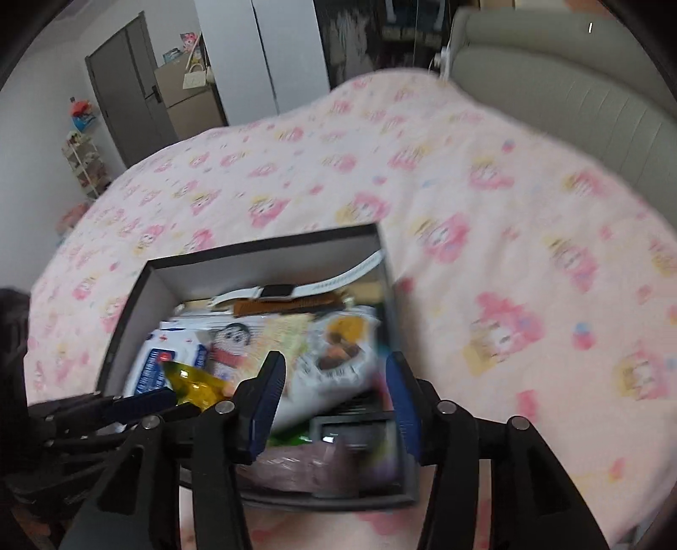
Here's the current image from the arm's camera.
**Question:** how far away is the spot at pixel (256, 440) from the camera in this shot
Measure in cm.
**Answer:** 6.9 cm

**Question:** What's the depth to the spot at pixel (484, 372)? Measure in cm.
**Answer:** 20.9 cm

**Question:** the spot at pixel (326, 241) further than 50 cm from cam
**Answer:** no

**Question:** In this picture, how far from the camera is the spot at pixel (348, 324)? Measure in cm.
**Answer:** 22.6 cm

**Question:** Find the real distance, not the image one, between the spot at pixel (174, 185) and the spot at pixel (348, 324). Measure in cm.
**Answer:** 75.3 cm

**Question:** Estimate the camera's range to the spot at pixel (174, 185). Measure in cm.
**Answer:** 65.4 cm

